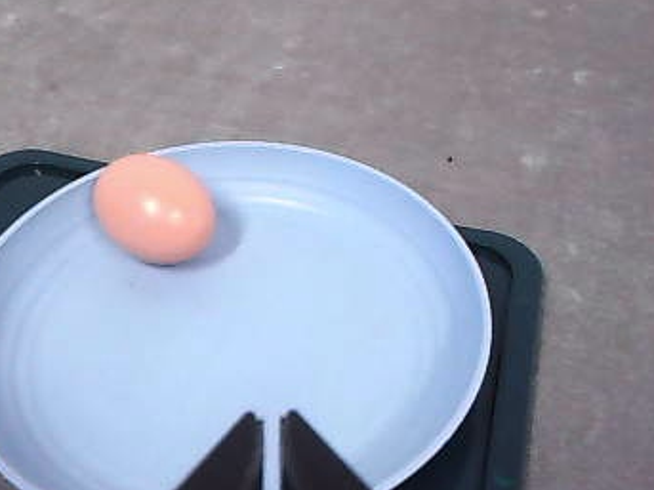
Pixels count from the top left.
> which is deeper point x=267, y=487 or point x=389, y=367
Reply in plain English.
Point x=389, y=367, it's more distant.
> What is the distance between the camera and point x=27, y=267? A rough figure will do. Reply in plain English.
Estimated at 14 inches.
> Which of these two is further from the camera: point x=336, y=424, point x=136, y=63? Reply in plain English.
Point x=136, y=63 lies farther out.
